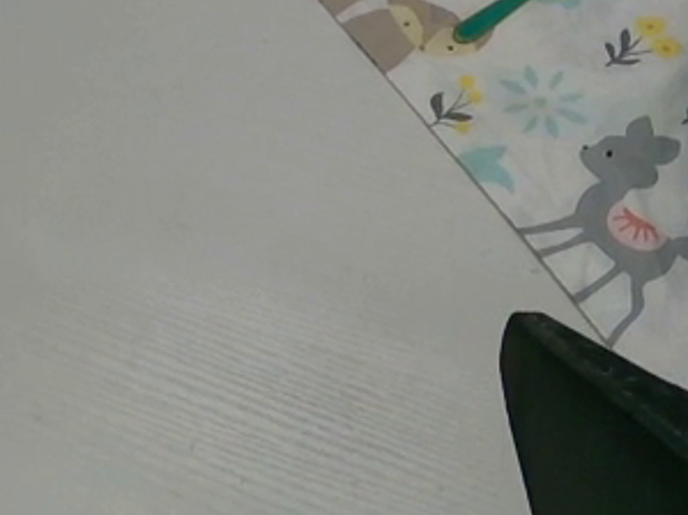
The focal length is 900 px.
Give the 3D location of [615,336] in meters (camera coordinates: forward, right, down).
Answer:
(0.396, 0.115, 0.034)

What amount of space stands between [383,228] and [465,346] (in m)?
0.062

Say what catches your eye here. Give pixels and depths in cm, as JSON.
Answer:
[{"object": "cloth", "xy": [555, 93], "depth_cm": 43.2}]

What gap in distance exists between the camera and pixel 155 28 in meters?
0.427

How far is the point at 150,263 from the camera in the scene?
389 millimetres

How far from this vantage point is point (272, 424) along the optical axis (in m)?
0.371

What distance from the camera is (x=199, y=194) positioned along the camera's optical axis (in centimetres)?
40.1

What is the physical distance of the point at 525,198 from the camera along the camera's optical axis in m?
0.413

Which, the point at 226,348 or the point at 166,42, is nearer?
the point at 226,348

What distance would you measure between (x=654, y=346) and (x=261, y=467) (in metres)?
0.175

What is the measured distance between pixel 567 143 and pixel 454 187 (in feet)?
0.190

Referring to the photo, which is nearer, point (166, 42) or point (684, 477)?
point (684, 477)

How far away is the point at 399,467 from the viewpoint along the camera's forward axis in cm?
37.1

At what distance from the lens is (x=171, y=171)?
403 millimetres

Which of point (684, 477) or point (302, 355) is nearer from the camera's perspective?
point (684, 477)

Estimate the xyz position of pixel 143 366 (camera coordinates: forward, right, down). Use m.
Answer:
(0.374, -0.084, 0.046)

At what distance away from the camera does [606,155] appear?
1.385ft

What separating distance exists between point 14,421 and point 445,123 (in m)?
0.231
